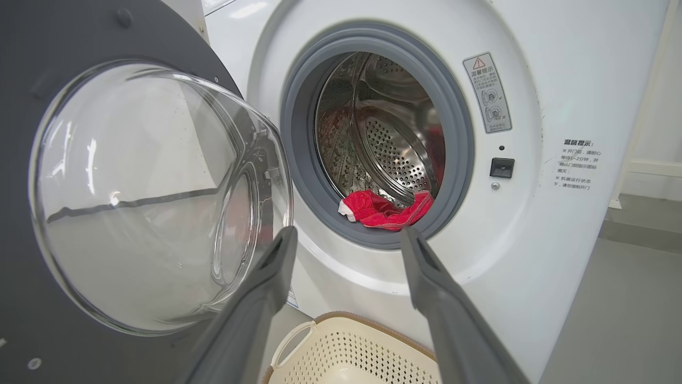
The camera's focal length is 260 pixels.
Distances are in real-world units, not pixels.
Going straight from pixel (x=590, y=365) to pixel (x=273, y=40) covers thirty-five inches.
The depth of pixel (x=563, y=214) is ten inches.
For pixel (x=586, y=359) versus pixel (x=273, y=40), the deeper object is pixel (x=586, y=359).
Compared with pixel (x=532, y=181), pixel (x=590, y=365) is farther from the lens by ten inches.
Looking at pixel (x=305, y=22) and pixel (x=543, y=263), the one further back is pixel (x=305, y=22).
A straight line from pixel (x=586, y=359) to pixel (x=563, y=214) would be twenty inches long.
